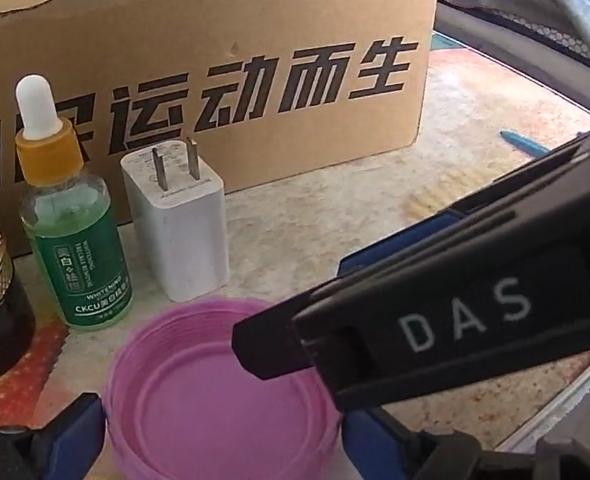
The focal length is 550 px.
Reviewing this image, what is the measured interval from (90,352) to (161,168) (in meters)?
0.073

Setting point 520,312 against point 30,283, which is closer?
point 520,312

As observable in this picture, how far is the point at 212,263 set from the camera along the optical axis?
8.12 inches

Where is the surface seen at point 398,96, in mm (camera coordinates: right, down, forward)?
(55, -75, 276)

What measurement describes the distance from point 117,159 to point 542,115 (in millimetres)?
301

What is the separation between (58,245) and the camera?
167 mm

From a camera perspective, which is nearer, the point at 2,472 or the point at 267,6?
the point at 2,472

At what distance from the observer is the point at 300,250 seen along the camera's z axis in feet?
0.777

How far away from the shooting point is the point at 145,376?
0.147 m

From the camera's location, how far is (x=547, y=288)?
73 mm

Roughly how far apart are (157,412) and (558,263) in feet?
0.371

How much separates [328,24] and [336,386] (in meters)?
0.176

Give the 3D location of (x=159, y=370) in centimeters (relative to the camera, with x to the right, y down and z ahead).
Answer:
(-3.8, 3.7, 15.0)

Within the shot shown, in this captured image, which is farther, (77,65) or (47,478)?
(77,65)

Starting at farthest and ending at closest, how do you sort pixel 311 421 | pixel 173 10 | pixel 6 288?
pixel 173 10
pixel 6 288
pixel 311 421

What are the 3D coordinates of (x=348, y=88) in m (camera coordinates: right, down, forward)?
(0.027, -0.073, 0.257)

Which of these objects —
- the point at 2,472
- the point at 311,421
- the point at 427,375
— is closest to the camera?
the point at 2,472

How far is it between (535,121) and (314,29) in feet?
0.678

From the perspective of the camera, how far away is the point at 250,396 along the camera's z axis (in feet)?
0.488

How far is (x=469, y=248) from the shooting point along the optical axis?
80mm

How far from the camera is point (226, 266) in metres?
0.213

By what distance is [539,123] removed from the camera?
35.4cm

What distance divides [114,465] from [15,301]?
0.071m
